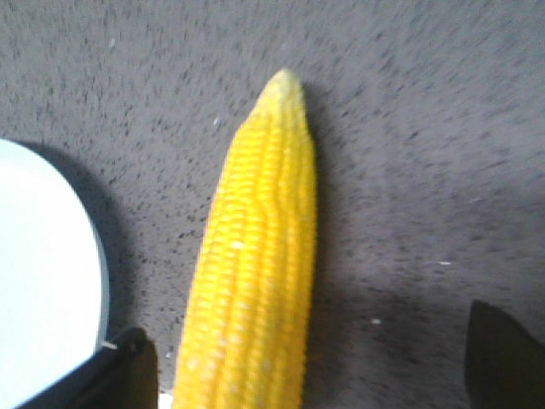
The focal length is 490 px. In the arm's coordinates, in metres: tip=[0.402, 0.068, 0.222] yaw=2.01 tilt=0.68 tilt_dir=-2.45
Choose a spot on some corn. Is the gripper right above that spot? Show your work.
Corn: at (236, 405)
Where the gripper would land: (363, 365)
Gap right in the image ≈ -0.040 m
Gap up in the image ≈ -0.013 m
Image right, in the arm's axes = (cos(yaw), sin(yaw)) = (cos(2.01), sin(2.01)) = (-0.425, 0.905)
Image up, in the arm's axes = (-sin(yaw), cos(yaw)) = (-0.905, -0.425)
Move = gap right × image right + gap up × image up = -0.040 × (-0.425, 0.905) + (-0.013) × (-0.905, -0.425) = (0.029, -0.031) m
New position = tip + move = (0.402, 0.068) + (0.029, -0.031) = (0.431, 0.037) m
Distance to move = √(0.029² + (-0.031)²) = 0.042 m
Lined up (within 0.02 m)? 0.042 ≥ 0.02, so no
